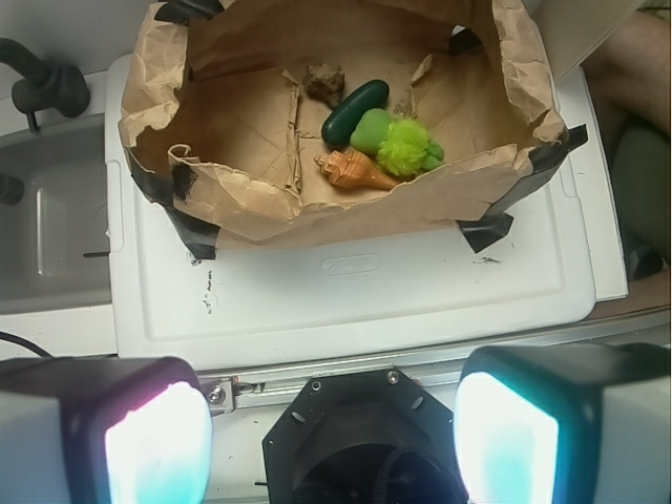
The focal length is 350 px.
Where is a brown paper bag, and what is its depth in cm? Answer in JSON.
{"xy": [221, 125], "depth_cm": 30.3}
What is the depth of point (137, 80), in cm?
19.7
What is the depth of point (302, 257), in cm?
29.4
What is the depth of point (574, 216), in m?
0.292
